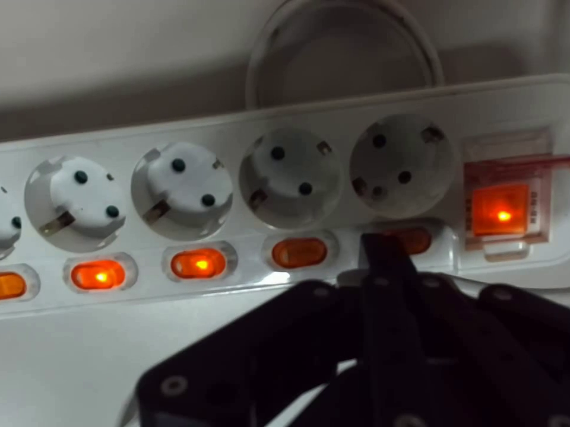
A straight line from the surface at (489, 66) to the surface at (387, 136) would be 7.5 cm long.
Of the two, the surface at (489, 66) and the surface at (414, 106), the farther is the surface at (489, 66).
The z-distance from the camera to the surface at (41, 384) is 25.0 cm.
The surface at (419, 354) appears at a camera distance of 8.8 cm.
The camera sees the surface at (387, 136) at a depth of 17.2 cm.
